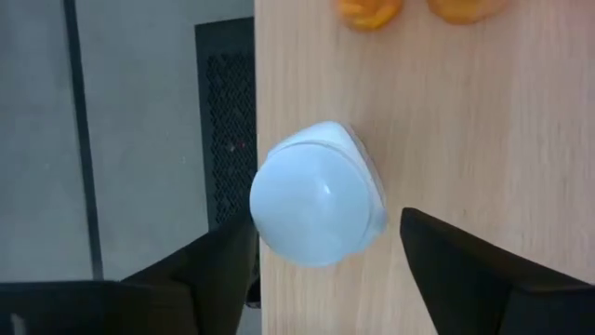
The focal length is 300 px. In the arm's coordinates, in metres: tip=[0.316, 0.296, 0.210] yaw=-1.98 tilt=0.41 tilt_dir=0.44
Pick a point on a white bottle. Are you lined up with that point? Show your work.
White bottle: at (316, 202)
Going straight down, the gripper lands at: (328, 222)
Gap right in the image: about 0.000 m
Gap up in the image: about 0.011 m
Image right, in the arm's axes = (cos(yaw), sin(yaw)) = (cos(-1.98), sin(-1.98)) = (-0.398, -0.917)
Image up, in the arm's axes = (-sin(yaw), cos(yaw)) = (0.917, -0.398)
Move = gap right * image right + gap up * image up = 0.000 * (-0.398, -0.917) + 0.011 * (0.917, -0.398) = (0.010, -0.004) m
Goal = tip + move = (0.316, 0.296) + (0.010, -0.004) = (0.326, 0.292) m
Length of the move = sqrt(0.010^2 + (-0.004)^2) = 0.011 m
Lined up (within 0.02 m)? 0.011 < 0.02, so yes
